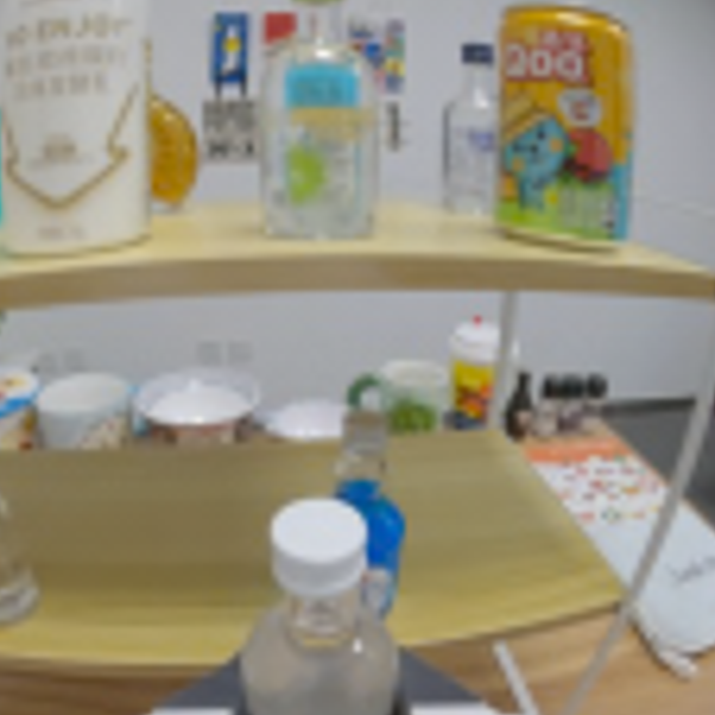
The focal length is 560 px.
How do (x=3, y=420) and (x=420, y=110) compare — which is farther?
(x=420, y=110)

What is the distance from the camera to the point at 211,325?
203.1 centimetres

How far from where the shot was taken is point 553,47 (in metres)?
0.16

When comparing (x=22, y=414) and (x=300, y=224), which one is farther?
(x=22, y=414)

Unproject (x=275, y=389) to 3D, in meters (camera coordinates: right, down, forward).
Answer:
(-0.324, 0.125, 2.176)

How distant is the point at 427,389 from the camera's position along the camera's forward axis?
672 millimetres

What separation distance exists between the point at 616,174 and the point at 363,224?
9.4 centimetres

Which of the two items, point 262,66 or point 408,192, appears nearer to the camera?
point 262,66

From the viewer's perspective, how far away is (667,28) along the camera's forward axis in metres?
1.92

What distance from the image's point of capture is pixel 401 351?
7.287 feet

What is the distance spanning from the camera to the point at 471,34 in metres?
1.82

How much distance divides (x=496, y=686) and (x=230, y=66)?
1.93 metres

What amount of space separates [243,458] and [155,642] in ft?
0.55

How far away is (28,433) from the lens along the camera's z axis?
0.57 m

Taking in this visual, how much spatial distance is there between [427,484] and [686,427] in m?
2.62

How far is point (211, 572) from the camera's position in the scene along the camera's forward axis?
25.9 cm

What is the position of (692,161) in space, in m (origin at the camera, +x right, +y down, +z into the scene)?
(1.634, -0.959, 2.174)

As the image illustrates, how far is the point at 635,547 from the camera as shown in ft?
1.60

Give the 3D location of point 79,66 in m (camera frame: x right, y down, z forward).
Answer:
(-0.080, -0.089, 0.132)

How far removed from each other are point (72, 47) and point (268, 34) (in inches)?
74.34

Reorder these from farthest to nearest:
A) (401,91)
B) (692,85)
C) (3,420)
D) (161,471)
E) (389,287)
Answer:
1. (692,85)
2. (401,91)
3. (3,420)
4. (161,471)
5. (389,287)

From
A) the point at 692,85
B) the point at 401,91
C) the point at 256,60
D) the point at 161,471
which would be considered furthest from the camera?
the point at 692,85

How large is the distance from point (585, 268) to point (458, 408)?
21.88 inches
